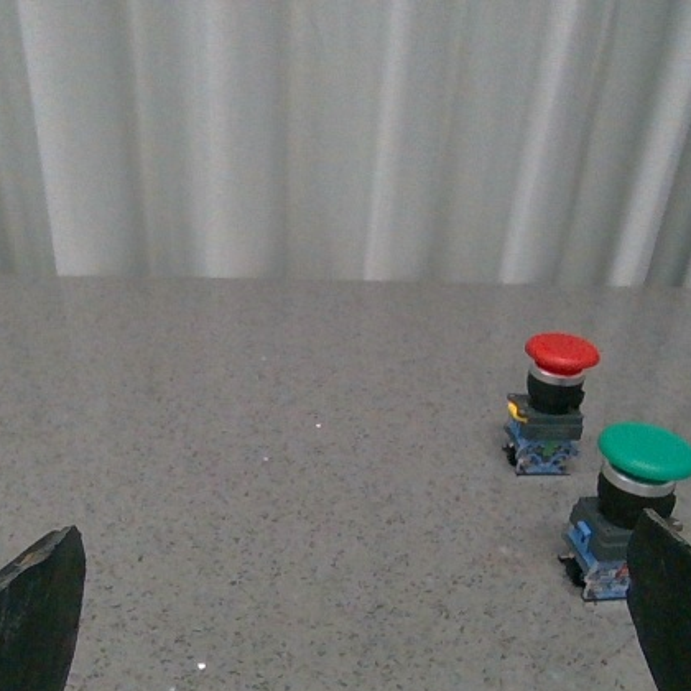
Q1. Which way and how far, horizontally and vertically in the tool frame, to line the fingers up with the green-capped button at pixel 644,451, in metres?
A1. right by 0.144; down by 0.086

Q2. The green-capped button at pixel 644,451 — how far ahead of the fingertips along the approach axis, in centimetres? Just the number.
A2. 15.1

